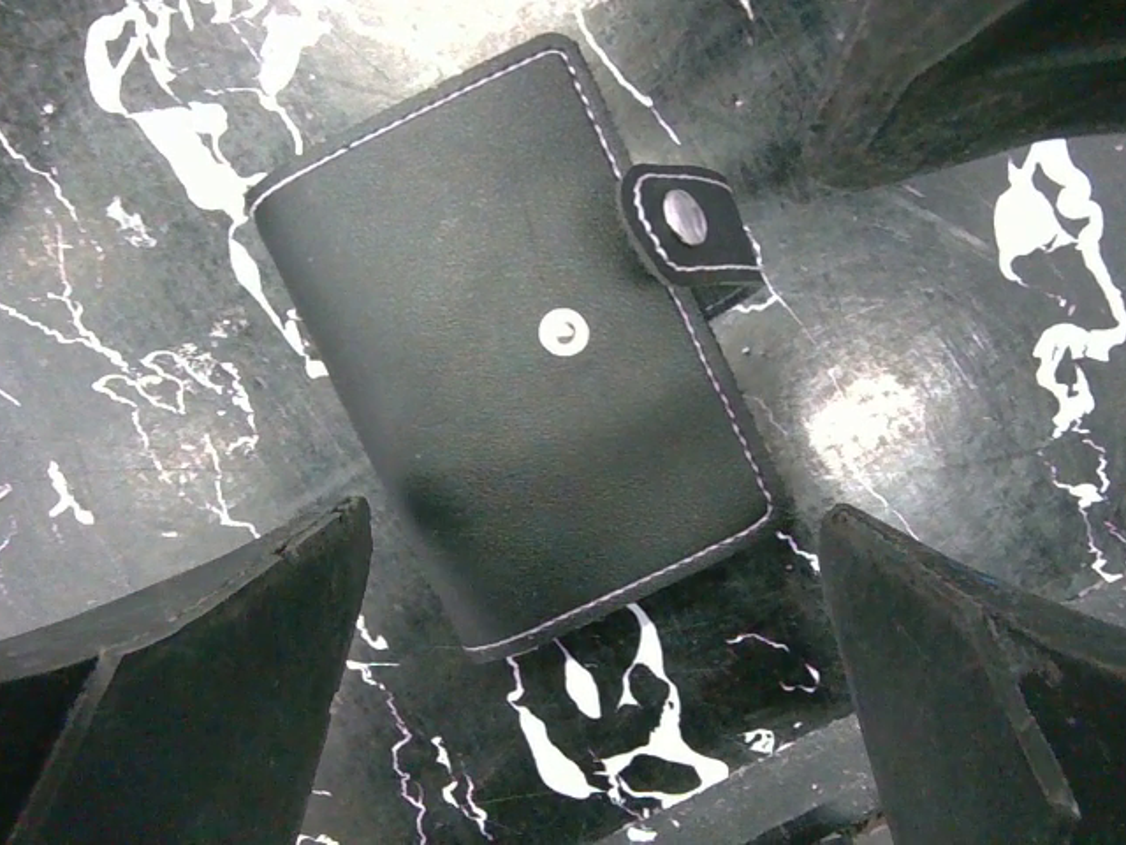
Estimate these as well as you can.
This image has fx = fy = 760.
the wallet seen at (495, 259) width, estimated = 8.5 cm
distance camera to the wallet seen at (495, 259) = 14.3 cm
